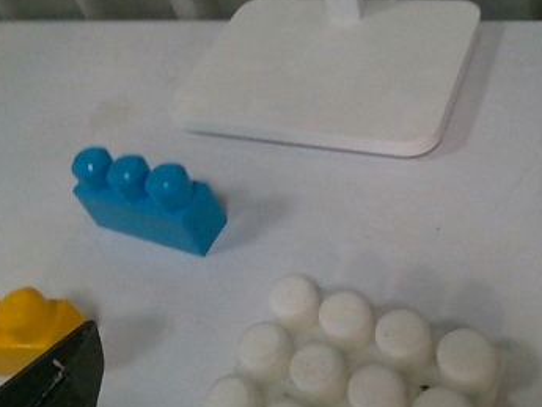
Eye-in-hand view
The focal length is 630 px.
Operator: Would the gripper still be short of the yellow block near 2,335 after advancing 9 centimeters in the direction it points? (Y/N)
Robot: Y
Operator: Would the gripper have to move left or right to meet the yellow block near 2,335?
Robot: Pretty sure it's left.
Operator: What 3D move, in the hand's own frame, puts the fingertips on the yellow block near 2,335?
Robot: Move 16.3 centimeters left, 15.9 centimeters down and 17.2 centimeters forward.
